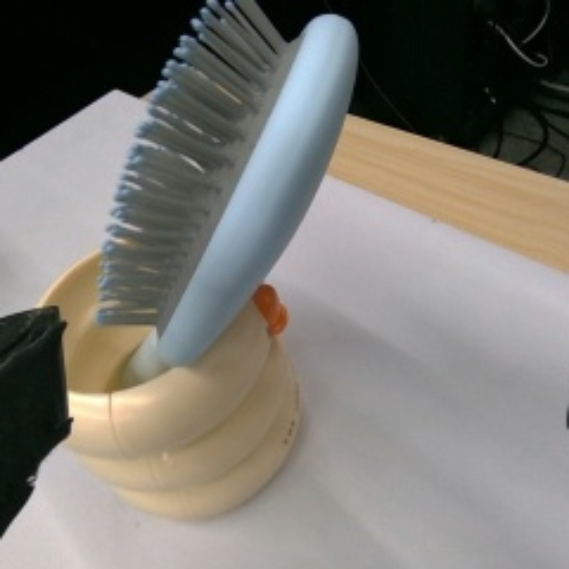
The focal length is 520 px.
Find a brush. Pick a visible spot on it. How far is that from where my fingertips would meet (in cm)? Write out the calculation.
Where the fingertips would meet: at (305, 314), depth ≈ 11.2 cm
Brush: at (238, 131), depth ≈ 12.2 cm
Forward = object depth - fingertip depth = 12.2 - 11.2 = 1.0 cm
Right of the fingertips ≈ -1.5 cm
Down from the fingertips ≈ -4.3 cm
Total distance = √(forward² + right² + down²) = √(1.0² + (-1.5)² + (-4.3)²) = 4.7 cm
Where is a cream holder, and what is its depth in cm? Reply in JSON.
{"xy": [183, 437], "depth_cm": 17.9}
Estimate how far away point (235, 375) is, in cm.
18.0
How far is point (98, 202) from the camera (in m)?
0.43
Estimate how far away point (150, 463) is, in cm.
18.9
